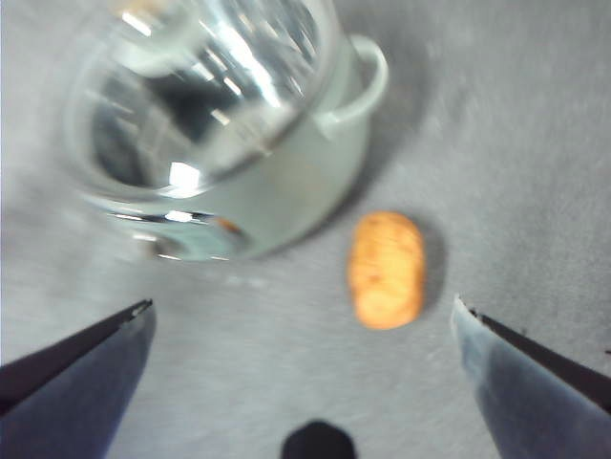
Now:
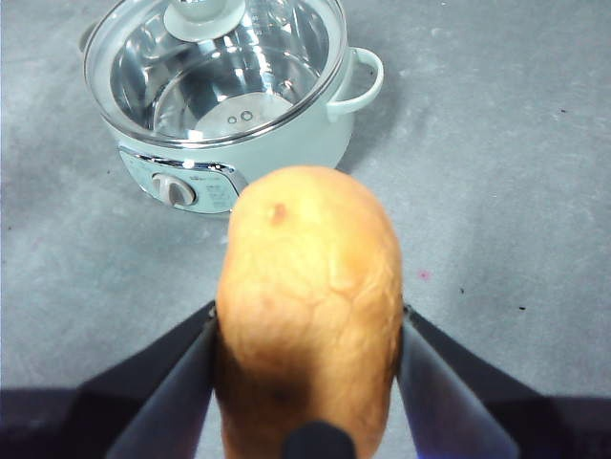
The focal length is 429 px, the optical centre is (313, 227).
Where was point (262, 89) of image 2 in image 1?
[261, 99]
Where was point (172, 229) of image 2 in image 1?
[180, 273]
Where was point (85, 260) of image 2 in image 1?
[96, 315]
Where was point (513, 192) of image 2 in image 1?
[586, 189]
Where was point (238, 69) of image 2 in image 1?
[229, 83]
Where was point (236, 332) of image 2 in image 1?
moved
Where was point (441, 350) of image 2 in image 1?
on the gripper
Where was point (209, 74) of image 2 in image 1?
[200, 92]
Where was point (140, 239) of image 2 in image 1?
[149, 287]
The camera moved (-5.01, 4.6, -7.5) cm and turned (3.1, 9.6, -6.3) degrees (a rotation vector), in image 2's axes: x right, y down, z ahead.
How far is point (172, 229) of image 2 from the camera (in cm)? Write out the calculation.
Same point in image 1: (180, 273)
Lens distortion: small
With the camera's turn undone = (180, 273) rotated by (-3.1, -9.6, 6.3) degrees = (89, 281)
Parallax in x = 89 - 172 = -83 px
Pixels from centre = 89 - 313 = -224 px
Depth = (focal length · move right - pixels from centre · move ahead) / parallax = (429 · (-5.01) - (-224) · (-7.5)) / (-83) = (-2149.29 - 1680) / (-83) = -3829.29 / (-83) = 46.1 cm
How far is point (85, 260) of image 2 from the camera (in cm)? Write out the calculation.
Same point in image 1: (96, 315)
Lens distortion: small
With the camera's turn undone = (96, 315) rotated by (-3.1, -9.6, 6.3) degrees = (-18, 319)
Parallax in x = -18 - 85 = -103 px
Pixels from centre = -18 - 313 = -331 px
Depth = (focal length · move right - pixels from centre · move ahead) / parallax = (429 · (-5.01) - (-331) · (-7.5)) / (-103) = (-2149.29 - 2482.5) / (-103) = -4631.79 / (-103) = 45.0 cm
